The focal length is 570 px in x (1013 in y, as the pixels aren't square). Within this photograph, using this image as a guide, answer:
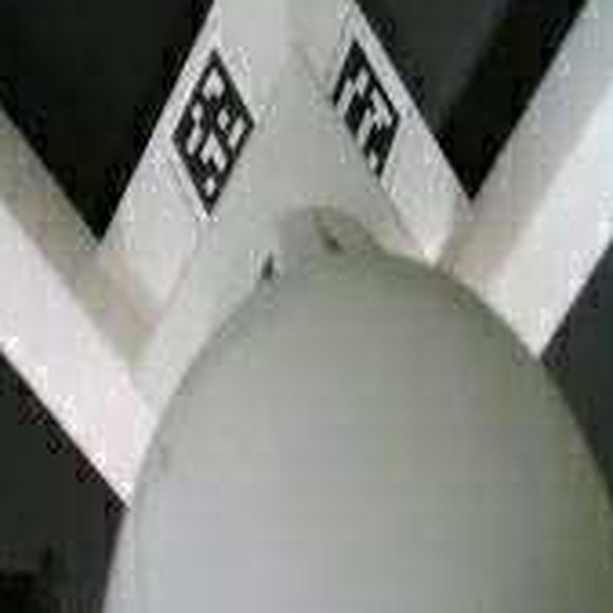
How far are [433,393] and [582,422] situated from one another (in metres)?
0.179

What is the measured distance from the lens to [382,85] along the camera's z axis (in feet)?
0.570

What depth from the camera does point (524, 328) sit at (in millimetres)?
172

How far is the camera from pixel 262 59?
16.3 cm

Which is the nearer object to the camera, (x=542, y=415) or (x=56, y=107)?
(x=542, y=415)

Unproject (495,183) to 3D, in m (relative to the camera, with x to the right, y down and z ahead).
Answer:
(0.061, -0.023, 0.189)

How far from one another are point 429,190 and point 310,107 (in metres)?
0.068

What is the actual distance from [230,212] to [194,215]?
4.9 centimetres

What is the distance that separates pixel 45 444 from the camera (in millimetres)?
198

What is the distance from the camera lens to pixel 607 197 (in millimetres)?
166

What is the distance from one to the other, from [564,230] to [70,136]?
0.490 feet

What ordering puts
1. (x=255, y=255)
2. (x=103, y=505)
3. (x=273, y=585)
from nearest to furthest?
(x=273, y=585) < (x=255, y=255) < (x=103, y=505)

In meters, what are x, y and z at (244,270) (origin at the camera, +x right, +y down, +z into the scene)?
(-0.013, -0.004, 0.122)

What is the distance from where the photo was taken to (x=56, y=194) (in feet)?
0.574

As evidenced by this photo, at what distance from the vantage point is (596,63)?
6.69 inches

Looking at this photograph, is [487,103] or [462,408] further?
[487,103]

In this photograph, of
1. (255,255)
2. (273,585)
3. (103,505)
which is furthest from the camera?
(103,505)

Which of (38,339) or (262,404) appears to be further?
(38,339)

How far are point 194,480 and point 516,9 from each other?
6.29 inches

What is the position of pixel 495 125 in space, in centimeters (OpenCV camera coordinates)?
(6.2, -3.4, 19.1)

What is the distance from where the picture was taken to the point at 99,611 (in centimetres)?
21.3

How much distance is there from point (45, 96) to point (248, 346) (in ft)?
0.451

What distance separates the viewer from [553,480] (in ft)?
0.207
